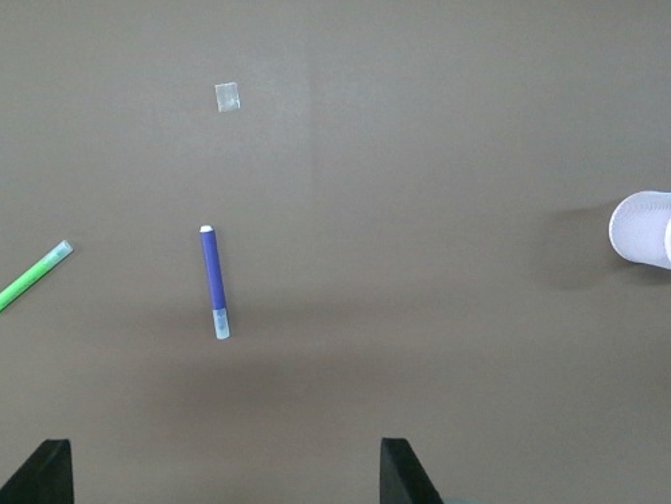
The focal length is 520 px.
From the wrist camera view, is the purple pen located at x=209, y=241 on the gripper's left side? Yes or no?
yes
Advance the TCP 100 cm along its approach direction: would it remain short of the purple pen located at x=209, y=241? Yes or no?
no
